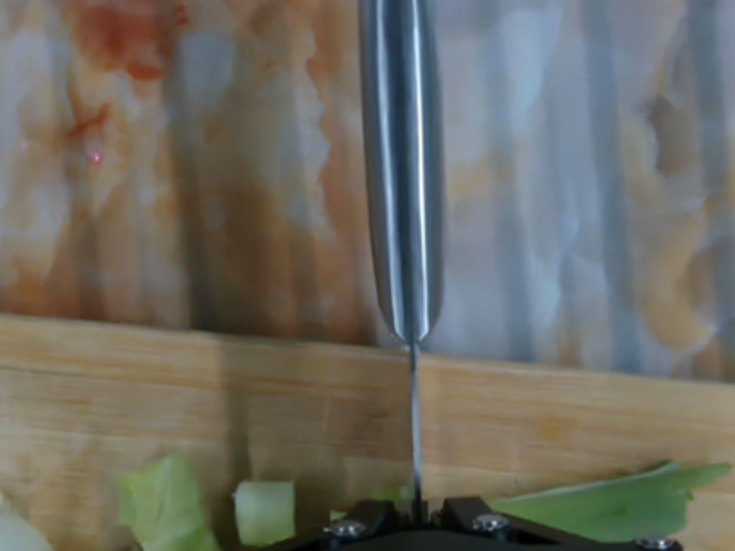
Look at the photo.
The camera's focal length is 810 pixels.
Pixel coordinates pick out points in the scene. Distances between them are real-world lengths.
**What's the distance between the spot at pixel column 271, row 249 and the spot at pixel column 218, row 173?**
3.4 centimeters

**Estimate the distance that separates the spot at pixel column 116, row 263 and the spot at pixel column 191, row 362.**
5.1 centimeters

**I'd like to know the distance between the spot at pixel column 344, row 67 and the spot at pixel column 72, row 4.**
10.3 centimeters

**Say the depth of the spot at pixel column 191, row 362.**
29.8 centimeters

